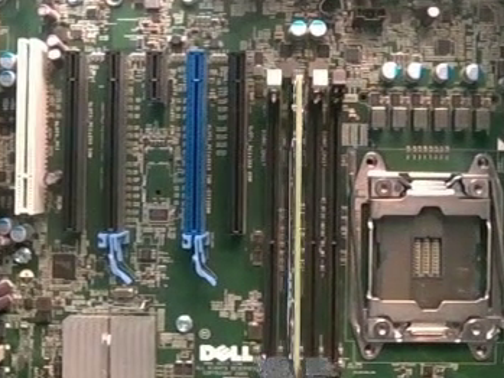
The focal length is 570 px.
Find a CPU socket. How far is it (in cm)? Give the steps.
Position in the image: (429, 273)
Endpoints: (429, 342), (431, 171)
Apparent span = sqrt((431 - 429)**2 + (342 - 171)**2) = 171 px
Real span ~ 8.4 cm
Distance = focal length * real span / apparent span = 570 * 8.4 / 171 = 28.0 cm
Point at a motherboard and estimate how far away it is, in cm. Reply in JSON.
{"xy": [243, 170], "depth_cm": 28.3}
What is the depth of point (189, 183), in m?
0.280
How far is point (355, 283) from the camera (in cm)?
28.3
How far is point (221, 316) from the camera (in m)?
0.285
